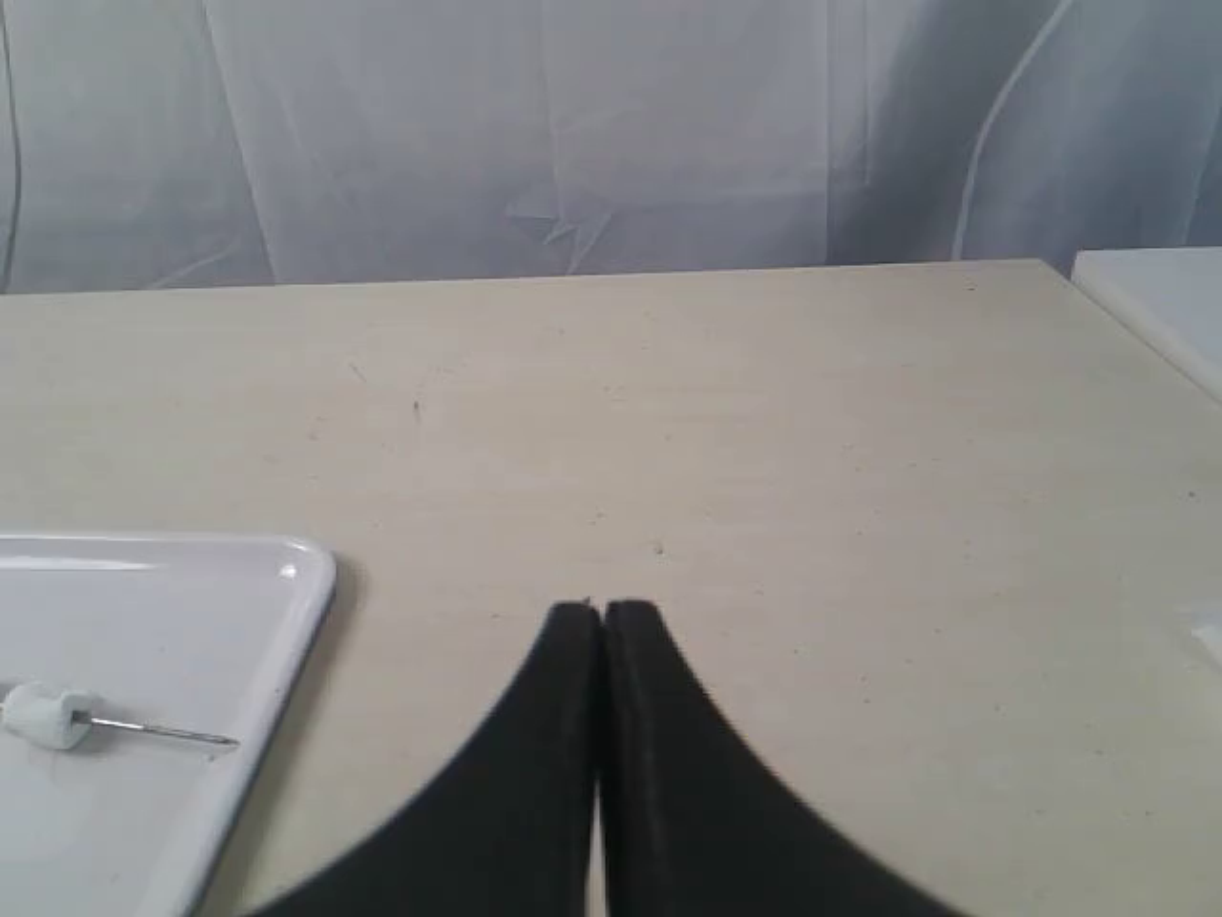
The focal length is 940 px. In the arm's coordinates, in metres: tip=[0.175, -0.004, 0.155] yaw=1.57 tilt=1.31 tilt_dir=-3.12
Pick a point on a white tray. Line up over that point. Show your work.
White tray: at (312, 579)
Spot straight below the gripper: below the picture
Offset right in the picture ≈ -0.130 m
Offset up in the picture ≈ 0.206 m
Picture right, in the arm's axes = (cos(yaw), sin(yaw)) = (cos(1.57), sin(1.57)) = (0.001, 1.000)
Picture up, in the arm's axes = (-sin(yaw), cos(yaw)) = (-1.000, 0.001)
Move = offset right * picture right + offset up * picture up = -0.130 * (0.001, 1.000) + 0.206 * (-1.000, 0.001) = (-0.206, -0.130) m
Goal = tip + move = (0.175, -0.004) + (-0.206, -0.130) = (-0.031, -0.134) m
Length of the move = sqrt((-0.206)^2 + (-0.130)^2) = 0.244 m
Already lined up (within 0.02 m)? 0.244 >= 0.02, so no
